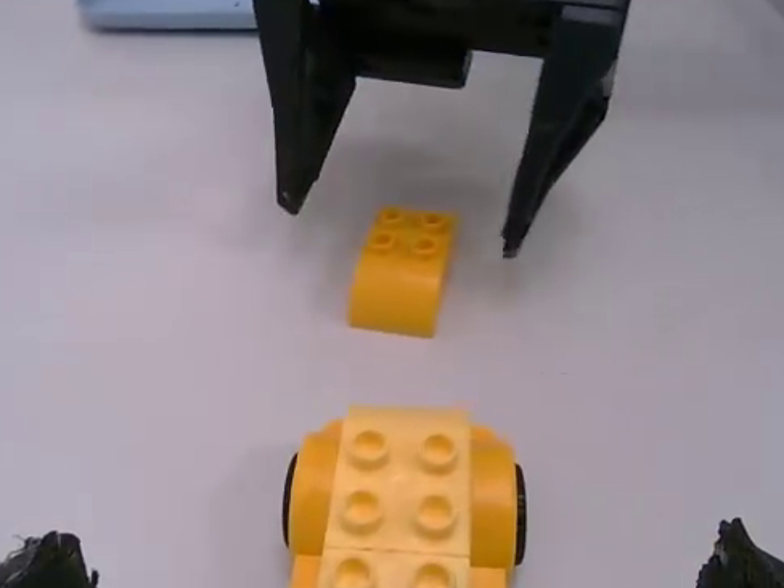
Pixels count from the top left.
> Does the studded yellow car fail to be farther from the camera than the orange-yellow block at 408,246?
Yes
> Using screen coordinates where y increases downward, is the dy needed to move a cursor from the orange-yellow block at 408,246 to the studded yellow car negative or positive?
Positive
